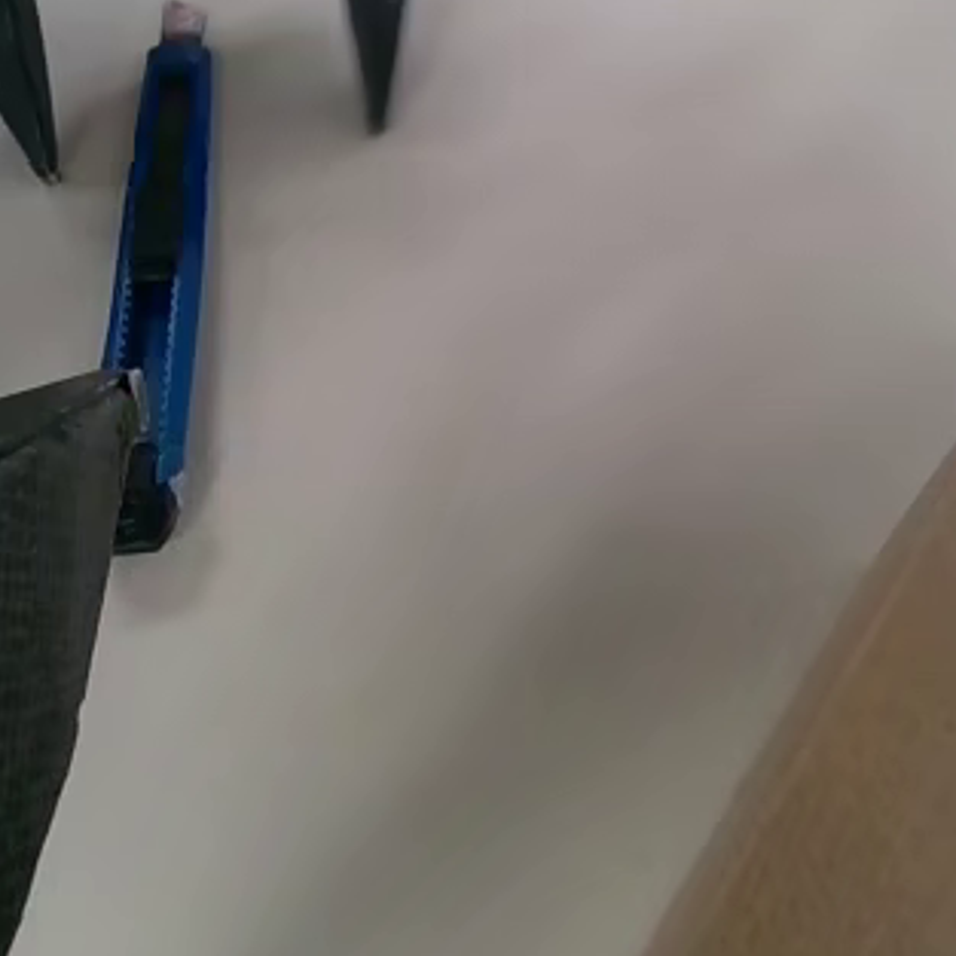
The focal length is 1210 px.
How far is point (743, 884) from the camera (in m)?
0.16
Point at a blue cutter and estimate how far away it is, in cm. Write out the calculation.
Position in the image: (169, 193)
Edges: (116, 275), (205, 282)
Span in pixels = sqrt((205 - 116)^2 + (282 - 275)^2) = 89 px
True span ≈ 1.6 cm
Distance from the camera = focal length * true span / span in pixels = 1210 * 1.6 / 89 = 21.8 cm
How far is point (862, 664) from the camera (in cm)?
18.3
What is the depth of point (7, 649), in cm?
7.3
